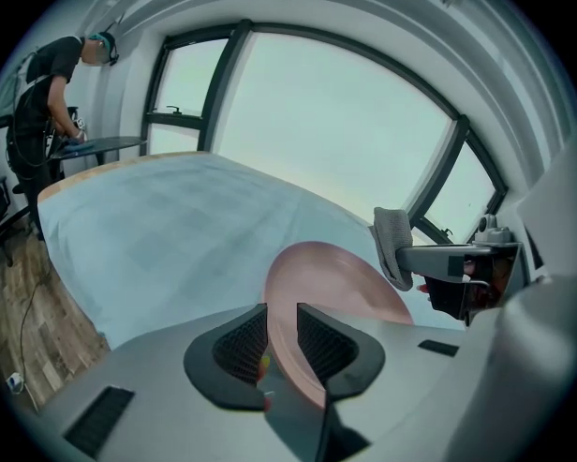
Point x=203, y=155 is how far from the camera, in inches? 23.8 in
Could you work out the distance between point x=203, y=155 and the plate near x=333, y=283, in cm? 78.9 cm
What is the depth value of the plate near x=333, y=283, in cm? 22.1 cm
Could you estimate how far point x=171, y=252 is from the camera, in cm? 14.9 cm
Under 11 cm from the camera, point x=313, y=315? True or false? true
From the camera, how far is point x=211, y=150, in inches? 38.9 in
